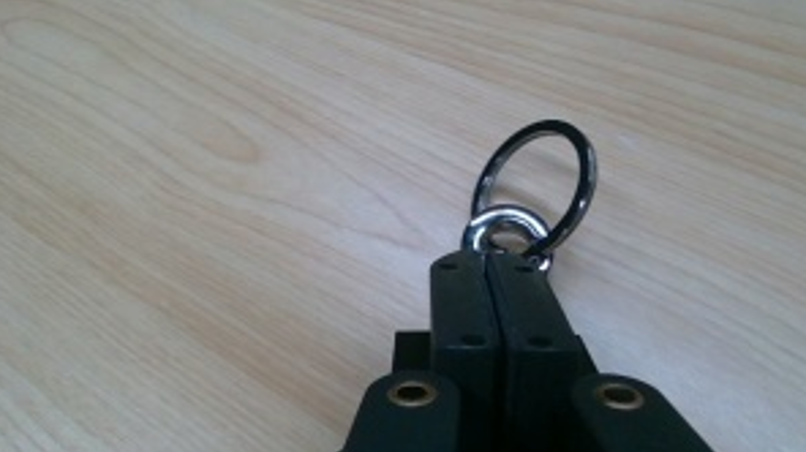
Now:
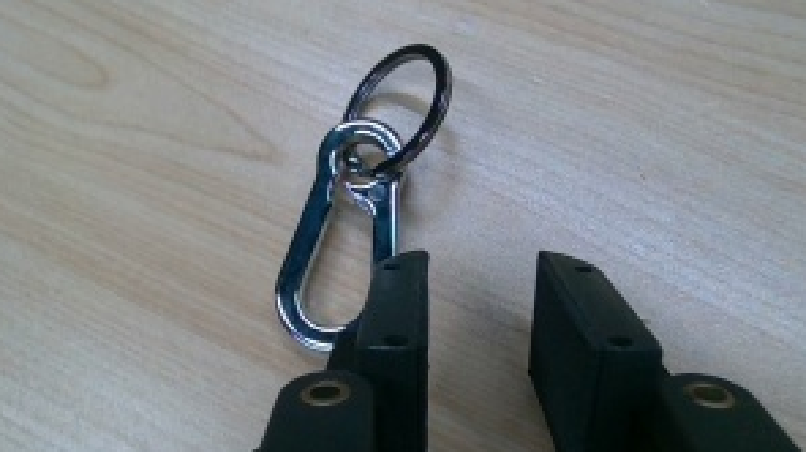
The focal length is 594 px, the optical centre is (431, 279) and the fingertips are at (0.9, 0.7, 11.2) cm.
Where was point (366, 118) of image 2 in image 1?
[513, 207]
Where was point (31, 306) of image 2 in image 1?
[148, 372]
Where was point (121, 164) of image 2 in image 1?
[263, 238]
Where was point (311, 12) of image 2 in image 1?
[469, 113]
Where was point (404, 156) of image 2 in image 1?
[550, 241]
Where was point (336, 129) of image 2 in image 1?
[481, 217]
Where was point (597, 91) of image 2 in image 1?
[770, 215]
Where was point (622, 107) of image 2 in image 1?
[797, 234]
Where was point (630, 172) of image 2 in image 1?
out of view
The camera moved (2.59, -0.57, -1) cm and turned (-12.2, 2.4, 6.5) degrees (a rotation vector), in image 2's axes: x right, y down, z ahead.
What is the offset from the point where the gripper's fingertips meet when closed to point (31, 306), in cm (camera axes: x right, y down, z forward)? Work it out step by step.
In image 1: (148, 372)
Lens distortion: small
With the camera's turn undone = (148, 372) rotated by (12.2, -2.4, -6.5) degrees = (127, 279)
Shift in x = 127 - 31 = 96 px
Pixels from centre = 127 - 431 = -304 px
Depth = (focal length · move right - pixels from centre · move ahead) / shift = (594 · 2.59 - (-304) · (-1)) / 96 = (1538.46 - 304) / 96 = 1234.46 / 96 = 12.9 cm
Right of the camera = (x - centre x) · depth / focal length = (31 - 431) · 12.9 / 594 = -8.7 cm
Down from the camera = (y - centre y) · depth / focal length = (306 - 279) · 12.9 / 594 = 0.6 cm
From the fingertips = (right, down, depth) - fingertips = (-8.7, 0.6, 12.9) - (0.9, 0.7, 11.2) = (-9.6, -0.1, 1.7) cm
Between the fingers? no
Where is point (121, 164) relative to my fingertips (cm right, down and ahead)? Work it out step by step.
In image 1: (263, 238)
Lens distortion: small
With the camera's turn undone = (263, 238) rotated by (12.2, -2.4, -6.5) degrees = (218, 128)
Shift in x = 218 - 121 = 97 px
Pixels from centre = 218 - 431 = -213 px
Depth = (focal length · move right - pixels from centre · move ahead) / shift = (594 · 2.59 - (-213) · (-1)) / 97 = (1538.46 - 213) / 97 = 1325.46 / 97 = 13.7 cm
Right of the camera = (x - centre x) · depth / focal length = (121 - 431) · 13.7 / 594 = -7.1 cm
Down from the camera = (y - centre y) · depth / focal length = (164 - 279) · 13.7 / 594 = -2.7 cm
From the fingertips = (right, down, depth) - fingertips = (-7.1, -2.7, 13.7) - (0.9, 0.7, 11.2) = (-8.0, -3.4, 2.5) cm
Between the fingers? no
